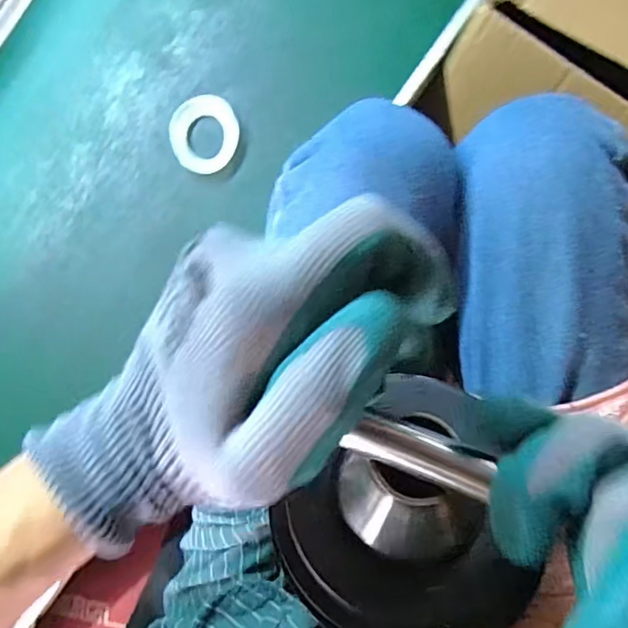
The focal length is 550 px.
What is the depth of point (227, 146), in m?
0.45
